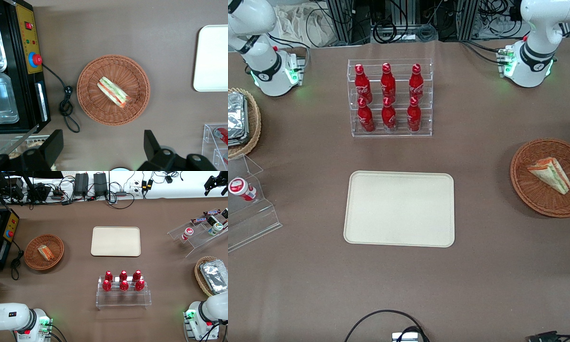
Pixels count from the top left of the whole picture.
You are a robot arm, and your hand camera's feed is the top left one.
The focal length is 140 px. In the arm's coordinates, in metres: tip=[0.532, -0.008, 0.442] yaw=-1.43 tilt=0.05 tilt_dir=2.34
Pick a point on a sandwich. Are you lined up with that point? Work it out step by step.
Sandwich: pixel (114, 91)
Going straight down, the gripper lands at: (115, 80)
Error right in the picture ~ -0.005 m
Error up in the picture ~ -0.033 m
Picture right, in the arm's axes = (cos(yaw), sin(yaw)) = (cos(-1.43), sin(-1.43)) = (0.140, -0.990)
Picture up, in the arm's axes = (-sin(yaw), cos(yaw)) = (0.990, 0.140)
Move = error right * picture right + error up * picture up = -0.005 * (0.140, -0.990) + (-0.033) * (0.990, 0.140) = (-0.033, 0.000) m
Target = tip + move = (0.532, -0.008) + (-0.033, 0.000) = (0.499, -0.008) m
Length of the move = sqrt((-0.033)**2 + 0.000**2) = 0.033 m
Lined up (within 0.02 m)? 0.033 >= 0.02, so no
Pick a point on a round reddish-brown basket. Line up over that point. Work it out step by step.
Round reddish-brown basket: pixel (89, 103)
Going straight down, the gripper lands at: (115, 80)
Error right in the picture ~ -0.114 m
Error up in the picture ~ -0.100 m
Picture right, in the arm's axes = (cos(yaw), sin(yaw)) = (cos(-1.43), sin(-1.43)) = (0.140, -0.990)
Picture up, in the arm's axes = (-sin(yaw), cos(yaw)) = (0.990, 0.140)
Move = error right * picture right + error up * picture up = -0.114 * (0.140, -0.990) + (-0.100) * (0.990, 0.140) = (-0.115, 0.099) m
Target = tip + move = (0.532, -0.008) + (-0.115, 0.099) = (0.417, 0.091) m
Length of the move = sqrt((-0.115)**2 + 0.099**2) = 0.152 m
Lined up already (within 0.02 m)? 0.152 >= 0.02, so no
